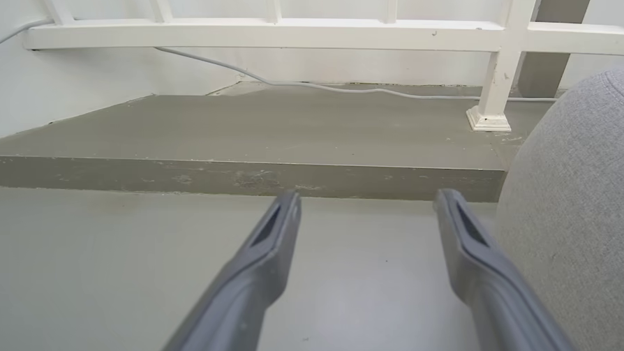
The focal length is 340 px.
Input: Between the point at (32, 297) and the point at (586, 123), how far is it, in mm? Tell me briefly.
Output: The point at (586, 123) and the point at (32, 297) are 712 millimetres apart.
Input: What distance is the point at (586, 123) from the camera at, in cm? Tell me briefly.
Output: The point at (586, 123) lies at roughly 23.2 centimetres from the camera.
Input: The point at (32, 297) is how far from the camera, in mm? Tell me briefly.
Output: Seen from the camera, the point at (32, 297) lies at a depth of 529 millimetres.
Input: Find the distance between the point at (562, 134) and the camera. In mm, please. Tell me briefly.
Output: The camera is separated from the point at (562, 134) by 255 millimetres.
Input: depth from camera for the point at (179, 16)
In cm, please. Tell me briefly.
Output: The range from the camera to the point at (179, 16) is 78.5 centimetres.
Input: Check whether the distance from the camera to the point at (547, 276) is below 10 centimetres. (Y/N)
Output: N
